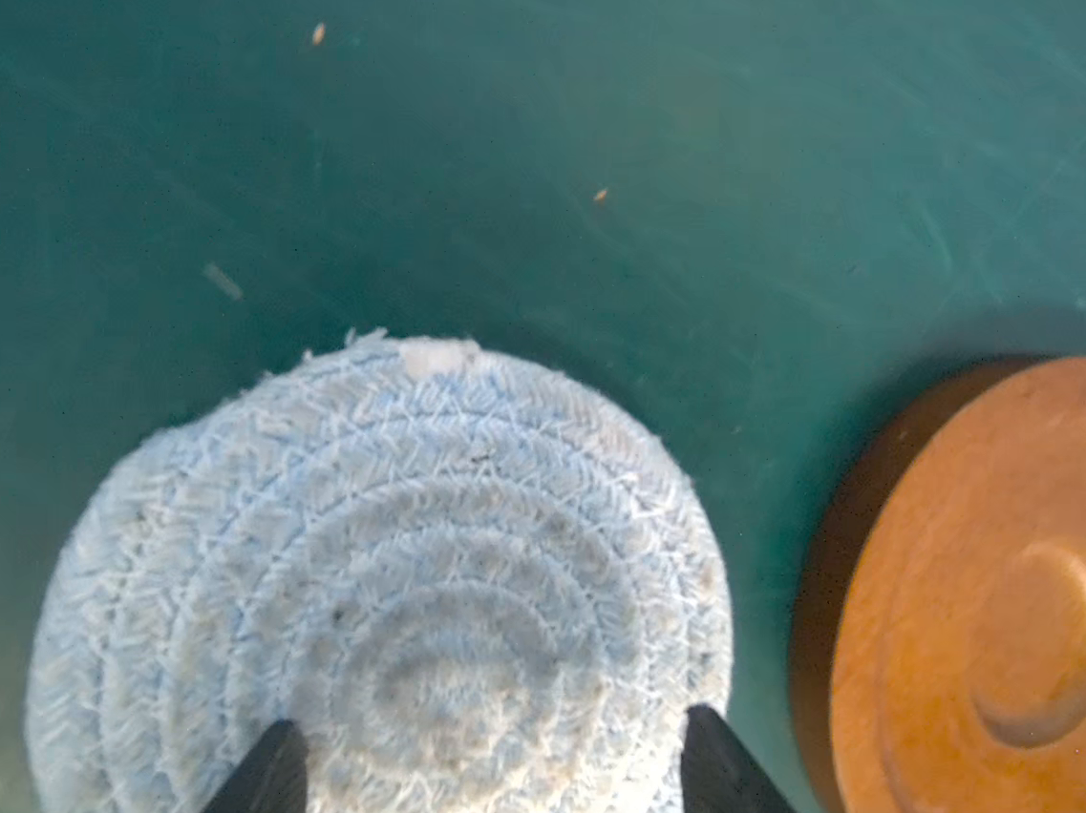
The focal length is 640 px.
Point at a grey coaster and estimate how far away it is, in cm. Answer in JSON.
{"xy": [413, 557], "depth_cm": 9.5}
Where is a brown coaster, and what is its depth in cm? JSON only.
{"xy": [1024, 629], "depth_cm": 12.7}
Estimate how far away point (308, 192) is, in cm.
9.5
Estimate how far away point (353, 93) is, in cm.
9.5
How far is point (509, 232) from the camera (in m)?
0.102
